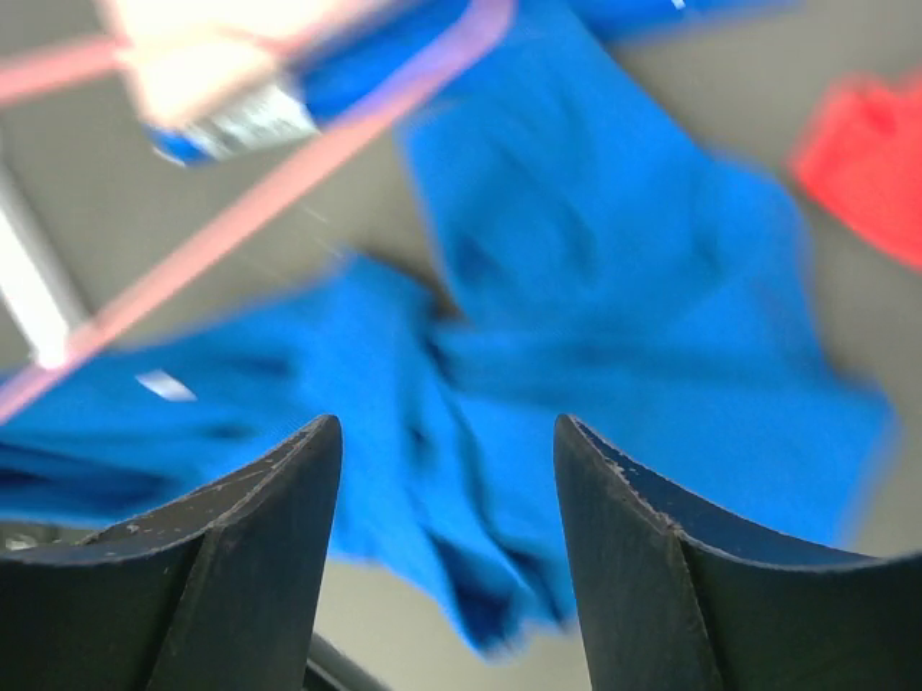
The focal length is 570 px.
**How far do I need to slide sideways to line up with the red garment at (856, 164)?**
right: 6.0in

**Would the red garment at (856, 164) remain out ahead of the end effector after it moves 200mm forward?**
no

